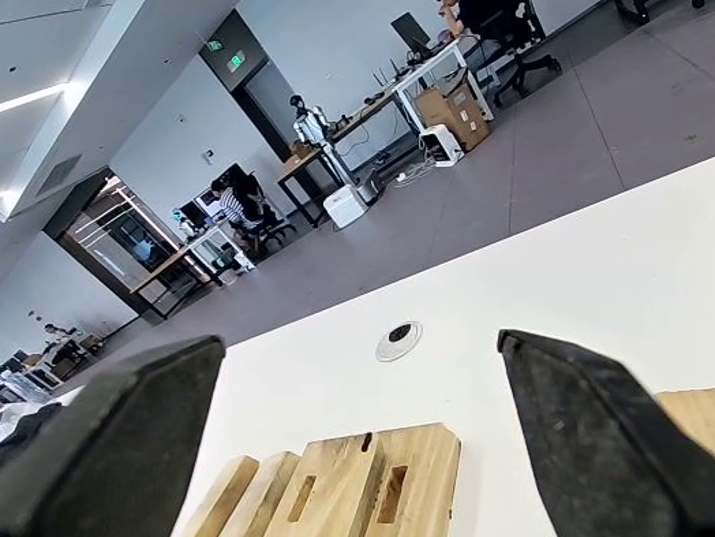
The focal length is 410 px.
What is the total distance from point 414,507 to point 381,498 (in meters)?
0.028

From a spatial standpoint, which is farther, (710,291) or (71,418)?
(710,291)

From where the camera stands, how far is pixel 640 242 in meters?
0.343

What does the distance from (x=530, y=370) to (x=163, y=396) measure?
0.232 feet

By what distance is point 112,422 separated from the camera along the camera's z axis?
65 mm

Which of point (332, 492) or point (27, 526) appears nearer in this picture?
point (27, 526)

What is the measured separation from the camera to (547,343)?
82mm

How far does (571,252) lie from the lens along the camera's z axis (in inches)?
15.35

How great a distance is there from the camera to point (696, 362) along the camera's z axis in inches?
9.23

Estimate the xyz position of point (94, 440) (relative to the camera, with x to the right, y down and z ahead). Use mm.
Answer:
(-40, 26, 63)

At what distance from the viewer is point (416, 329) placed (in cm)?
45.5

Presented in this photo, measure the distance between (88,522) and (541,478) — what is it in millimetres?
79

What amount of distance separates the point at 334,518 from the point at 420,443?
72mm

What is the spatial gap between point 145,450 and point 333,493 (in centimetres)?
24.0

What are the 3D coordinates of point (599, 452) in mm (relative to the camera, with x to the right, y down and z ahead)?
(37, 28, 60)

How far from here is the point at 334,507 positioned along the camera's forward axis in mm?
262

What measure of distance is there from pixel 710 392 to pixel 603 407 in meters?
0.194

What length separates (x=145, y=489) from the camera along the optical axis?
6.8 centimetres

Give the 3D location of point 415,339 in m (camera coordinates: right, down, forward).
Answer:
(0.063, 0.078, 0.443)

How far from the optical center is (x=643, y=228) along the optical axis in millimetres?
354

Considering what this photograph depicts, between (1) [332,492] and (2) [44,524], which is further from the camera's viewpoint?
(1) [332,492]
